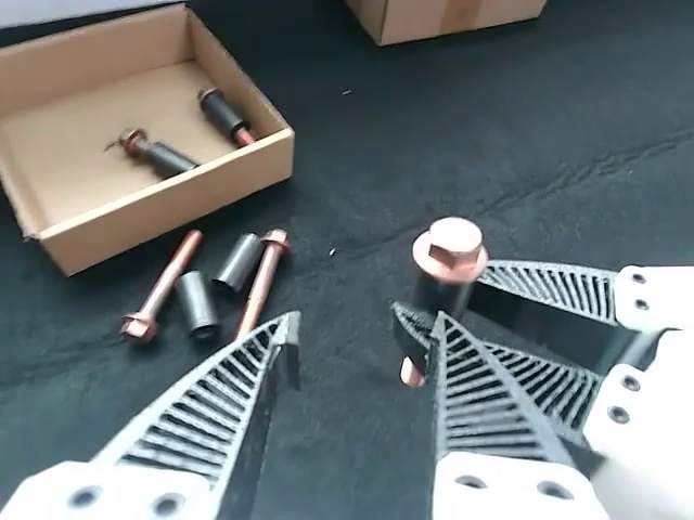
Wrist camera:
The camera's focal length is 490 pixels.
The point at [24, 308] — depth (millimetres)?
258 mm
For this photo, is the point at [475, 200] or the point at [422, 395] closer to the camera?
the point at [422, 395]
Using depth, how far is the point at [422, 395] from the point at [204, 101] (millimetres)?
237 mm
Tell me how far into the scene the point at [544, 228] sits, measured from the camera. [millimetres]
350 mm
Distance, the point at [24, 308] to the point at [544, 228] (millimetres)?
327 mm
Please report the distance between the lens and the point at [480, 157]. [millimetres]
381 mm
